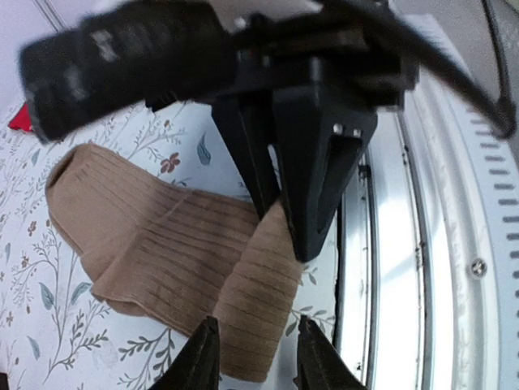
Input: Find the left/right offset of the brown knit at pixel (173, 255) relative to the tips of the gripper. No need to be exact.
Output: 5 centimeters left
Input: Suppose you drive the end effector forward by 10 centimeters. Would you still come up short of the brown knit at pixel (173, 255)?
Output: no
